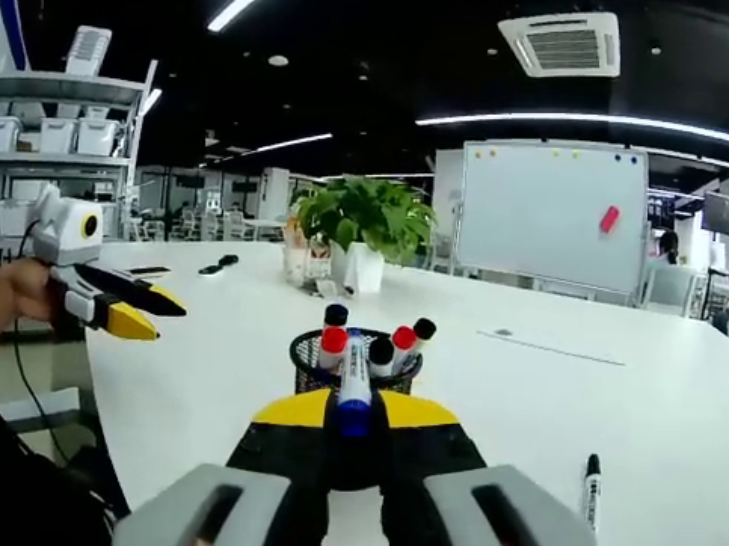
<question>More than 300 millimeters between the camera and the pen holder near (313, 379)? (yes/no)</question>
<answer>no</answer>
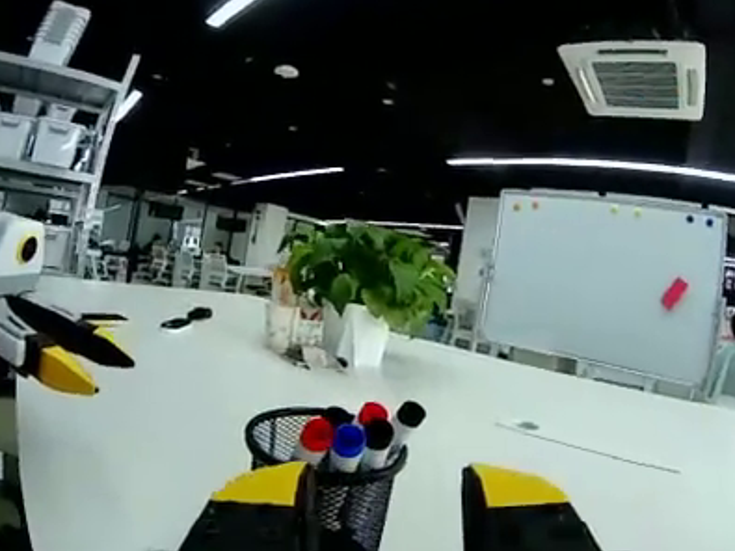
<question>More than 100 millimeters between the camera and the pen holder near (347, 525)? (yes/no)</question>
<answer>yes</answer>
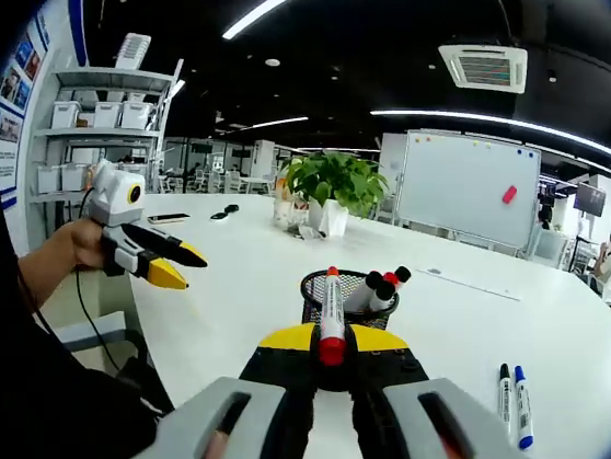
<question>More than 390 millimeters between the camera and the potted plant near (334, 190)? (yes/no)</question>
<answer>yes</answer>
